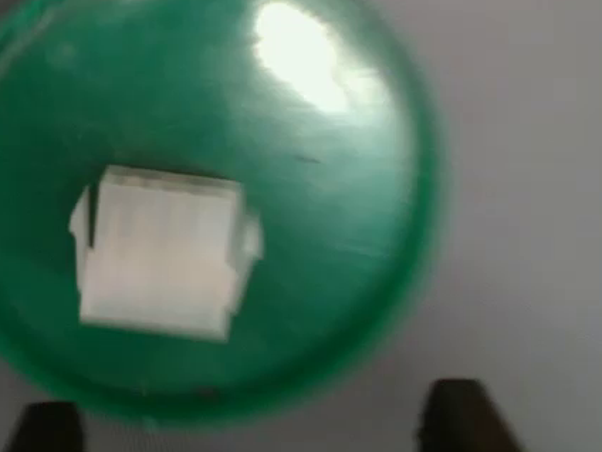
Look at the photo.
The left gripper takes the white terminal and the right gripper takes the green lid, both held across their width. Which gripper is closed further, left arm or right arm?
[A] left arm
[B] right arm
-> A
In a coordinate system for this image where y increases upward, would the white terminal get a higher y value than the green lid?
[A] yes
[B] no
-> B
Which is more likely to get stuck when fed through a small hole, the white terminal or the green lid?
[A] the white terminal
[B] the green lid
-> B
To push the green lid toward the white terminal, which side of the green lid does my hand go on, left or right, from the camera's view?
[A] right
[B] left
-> A
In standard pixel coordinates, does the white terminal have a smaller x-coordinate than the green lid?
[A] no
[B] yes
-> B
